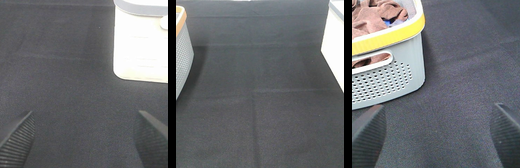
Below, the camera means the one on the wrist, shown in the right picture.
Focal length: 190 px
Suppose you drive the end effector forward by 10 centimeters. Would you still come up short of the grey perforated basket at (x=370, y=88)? Yep
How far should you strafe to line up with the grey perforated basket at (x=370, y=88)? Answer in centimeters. Left: 12.5 centimeters
